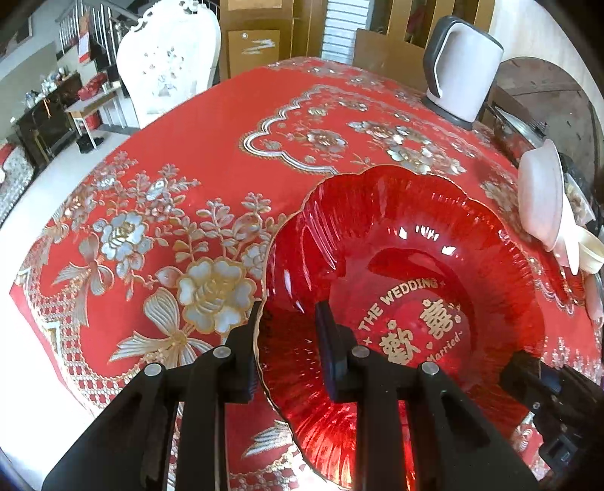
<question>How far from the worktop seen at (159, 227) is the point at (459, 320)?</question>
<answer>242mm</answer>
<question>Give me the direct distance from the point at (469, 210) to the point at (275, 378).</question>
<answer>176mm</answer>
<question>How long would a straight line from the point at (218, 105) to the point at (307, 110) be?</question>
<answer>131mm</answer>
